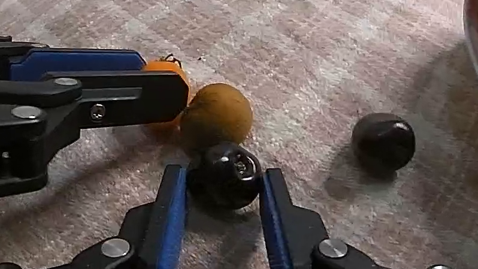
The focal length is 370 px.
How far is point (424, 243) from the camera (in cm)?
11.2
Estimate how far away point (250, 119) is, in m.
0.140
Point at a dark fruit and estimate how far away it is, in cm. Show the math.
Location: (224, 178)
Edge pixels: (224, 142), (224, 208)
Size in the image = 208 - 142 = 66 px
Actual size: about 2.3 cm
Depth = focal length * actual size / size in the image = 370 * 2.3 / 66 = 12.9 cm
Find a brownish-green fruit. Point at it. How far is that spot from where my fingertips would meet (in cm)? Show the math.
Where the fingertips would meet: at (221, 186), depth: about 12.9 cm
Brownish-green fruit: at (217, 115), depth: about 13.4 cm
Forward = object depth - fingertip depth = 13.4 - 12.9 = 0.5 cm
Right of the fingertips: about -0.2 cm
Down from the fingertips: about -2.5 cm
Distance = sqrt(forward^2 + right^2 + down^2) = sqrt(0.5^2 + (-0.2)^2 + (-2.5)^2) = 2.6 cm
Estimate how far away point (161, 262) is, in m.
0.074
